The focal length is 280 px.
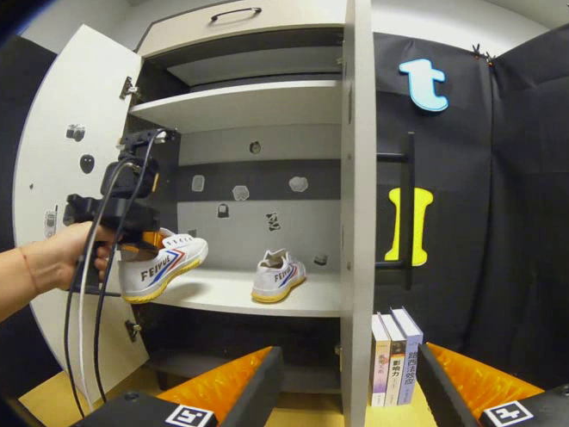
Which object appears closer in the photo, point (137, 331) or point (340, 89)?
point (340, 89)

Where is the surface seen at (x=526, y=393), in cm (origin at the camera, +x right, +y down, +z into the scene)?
(8.4, 7.8, 5.0)

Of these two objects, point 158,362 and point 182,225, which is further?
point 182,225

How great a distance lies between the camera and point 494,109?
0.84 m

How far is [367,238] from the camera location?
183 mm

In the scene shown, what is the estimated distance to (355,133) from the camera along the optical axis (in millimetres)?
183

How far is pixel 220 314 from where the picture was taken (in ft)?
2.55

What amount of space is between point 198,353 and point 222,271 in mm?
258

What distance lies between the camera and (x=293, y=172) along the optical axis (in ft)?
2.42

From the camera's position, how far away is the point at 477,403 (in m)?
0.06

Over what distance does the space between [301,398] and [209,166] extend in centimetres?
74.4

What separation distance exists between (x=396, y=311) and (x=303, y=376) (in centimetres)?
31.8

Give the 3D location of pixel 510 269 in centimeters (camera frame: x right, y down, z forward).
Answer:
(80.7, 23.1, 73.5)

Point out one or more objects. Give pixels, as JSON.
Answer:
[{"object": "drawer", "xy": [234, 18]}]

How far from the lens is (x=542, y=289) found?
0.56m

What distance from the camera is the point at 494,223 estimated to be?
0.85m

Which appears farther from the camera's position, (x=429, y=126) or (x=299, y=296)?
(x=429, y=126)

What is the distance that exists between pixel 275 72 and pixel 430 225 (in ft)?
2.61
